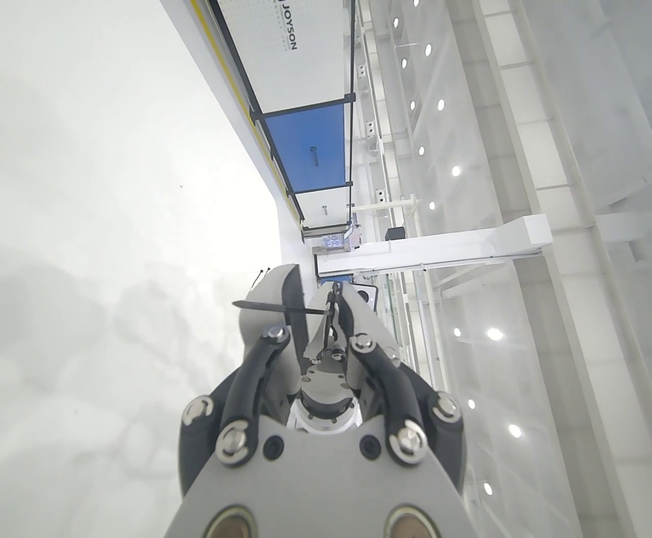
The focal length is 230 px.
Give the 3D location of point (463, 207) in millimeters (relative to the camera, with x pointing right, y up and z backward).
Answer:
(2456, 1173, -3883)

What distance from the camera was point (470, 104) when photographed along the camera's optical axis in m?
3.627

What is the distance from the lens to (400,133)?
15.485 ft

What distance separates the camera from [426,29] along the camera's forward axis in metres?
4.208

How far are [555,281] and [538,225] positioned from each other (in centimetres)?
74.4

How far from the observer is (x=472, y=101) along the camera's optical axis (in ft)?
11.913

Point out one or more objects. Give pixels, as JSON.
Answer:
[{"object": "zip tie", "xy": [265, 306]}]

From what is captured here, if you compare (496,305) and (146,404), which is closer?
(146,404)

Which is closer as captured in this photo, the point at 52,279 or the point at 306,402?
the point at 52,279

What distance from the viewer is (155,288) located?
0.719 feet

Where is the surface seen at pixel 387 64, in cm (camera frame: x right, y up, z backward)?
(139.5, 434.8, -466.8)

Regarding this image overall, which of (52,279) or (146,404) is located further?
(146,404)

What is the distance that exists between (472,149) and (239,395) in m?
4.844

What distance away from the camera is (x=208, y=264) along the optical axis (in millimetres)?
307

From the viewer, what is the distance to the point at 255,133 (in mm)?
1725

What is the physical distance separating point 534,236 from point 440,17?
417.2 centimetres

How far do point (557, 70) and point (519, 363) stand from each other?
3.900m

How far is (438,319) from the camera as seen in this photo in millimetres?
4486
